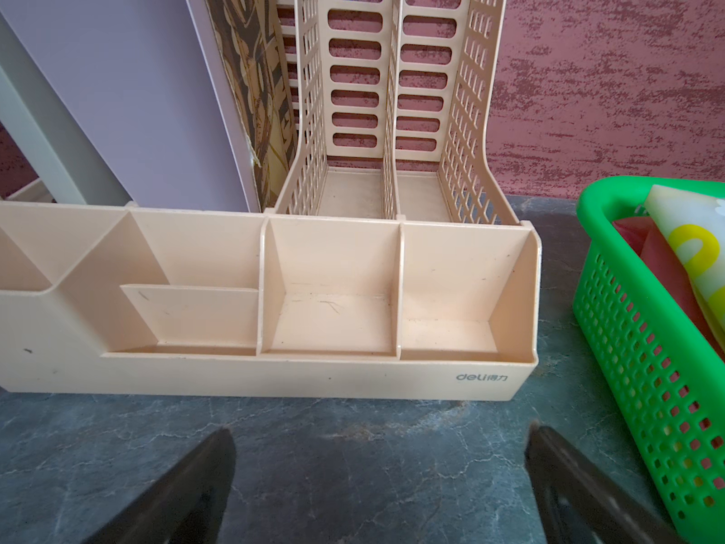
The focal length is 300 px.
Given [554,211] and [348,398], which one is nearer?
[348,398]

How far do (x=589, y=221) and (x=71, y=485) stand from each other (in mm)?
338

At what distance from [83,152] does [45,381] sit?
0.425 ft

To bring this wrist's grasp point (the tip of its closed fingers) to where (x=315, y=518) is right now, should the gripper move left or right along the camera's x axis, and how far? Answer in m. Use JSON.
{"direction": "left", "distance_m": 0.030}

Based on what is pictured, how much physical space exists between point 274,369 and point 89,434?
11.9cm

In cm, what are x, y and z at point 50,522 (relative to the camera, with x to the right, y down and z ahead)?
(-15.6, 11.8, 16.4)

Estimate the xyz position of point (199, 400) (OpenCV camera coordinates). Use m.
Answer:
(-0.106, 0.079, 0.207)

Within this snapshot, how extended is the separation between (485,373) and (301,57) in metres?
0.264

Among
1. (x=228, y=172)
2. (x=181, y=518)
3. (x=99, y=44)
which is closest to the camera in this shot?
(x=181, y=518)

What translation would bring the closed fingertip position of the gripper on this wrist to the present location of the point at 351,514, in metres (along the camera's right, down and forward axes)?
(-0.011, 0.071, 0.069)

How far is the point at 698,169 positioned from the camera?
0.397 meters

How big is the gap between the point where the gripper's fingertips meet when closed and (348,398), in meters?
0.117

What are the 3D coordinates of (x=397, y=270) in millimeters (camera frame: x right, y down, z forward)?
(22, -1, 186)

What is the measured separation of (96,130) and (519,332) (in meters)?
0.262

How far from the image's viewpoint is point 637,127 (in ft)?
1.223

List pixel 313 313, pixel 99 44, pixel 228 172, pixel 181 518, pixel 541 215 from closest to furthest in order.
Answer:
1. pixel 181 518
2. pixel 99 44
3. pixel 228 172
4. pixel 313 313
5. pixel 541 215

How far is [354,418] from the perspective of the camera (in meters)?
0.198

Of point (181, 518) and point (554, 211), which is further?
point (554, 211)

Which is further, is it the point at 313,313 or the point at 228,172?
the point at 313,313

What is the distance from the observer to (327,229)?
18.6 centimetres

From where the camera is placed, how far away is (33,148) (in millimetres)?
169

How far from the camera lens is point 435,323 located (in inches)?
9.44

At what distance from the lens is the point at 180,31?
143 mm

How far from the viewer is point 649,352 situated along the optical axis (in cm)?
15.9

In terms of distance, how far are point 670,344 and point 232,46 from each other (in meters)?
0.273

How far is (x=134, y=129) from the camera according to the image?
167 mm

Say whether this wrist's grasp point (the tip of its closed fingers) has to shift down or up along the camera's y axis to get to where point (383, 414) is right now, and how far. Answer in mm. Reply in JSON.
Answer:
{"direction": "down", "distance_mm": 38}
